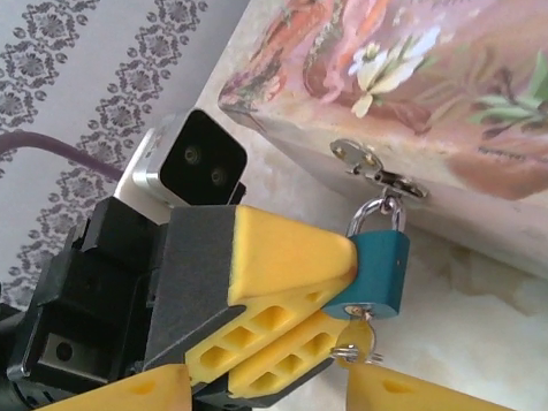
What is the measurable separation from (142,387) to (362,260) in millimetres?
76

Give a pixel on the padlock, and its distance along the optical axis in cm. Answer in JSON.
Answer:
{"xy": [381, 266], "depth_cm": 13.0}

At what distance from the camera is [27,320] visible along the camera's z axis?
0.145m

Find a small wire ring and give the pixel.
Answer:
(358, 351)

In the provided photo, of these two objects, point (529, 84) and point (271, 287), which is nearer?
point (529, 84)

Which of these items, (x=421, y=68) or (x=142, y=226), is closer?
(x=421, y=68)

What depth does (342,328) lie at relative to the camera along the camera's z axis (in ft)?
0.477

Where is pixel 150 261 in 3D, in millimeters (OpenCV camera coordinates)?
(-47, 22, 172)

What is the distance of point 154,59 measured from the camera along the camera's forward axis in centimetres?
67.6

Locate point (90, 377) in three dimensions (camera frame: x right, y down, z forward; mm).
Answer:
(-60, 56, 146)

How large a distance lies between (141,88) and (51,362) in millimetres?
595

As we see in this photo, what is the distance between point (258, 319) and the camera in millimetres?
134

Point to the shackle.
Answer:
(383,211)

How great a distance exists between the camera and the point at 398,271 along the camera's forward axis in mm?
130

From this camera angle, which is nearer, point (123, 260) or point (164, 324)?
point (164, 324)

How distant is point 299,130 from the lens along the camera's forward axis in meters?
0.171

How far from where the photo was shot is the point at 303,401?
0.237m

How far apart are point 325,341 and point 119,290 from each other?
7.5 centimetres

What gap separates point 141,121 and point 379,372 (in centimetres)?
65.6

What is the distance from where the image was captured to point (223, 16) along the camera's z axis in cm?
71.3

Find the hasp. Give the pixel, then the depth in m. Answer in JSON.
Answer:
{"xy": [375, 170], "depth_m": 0.142}
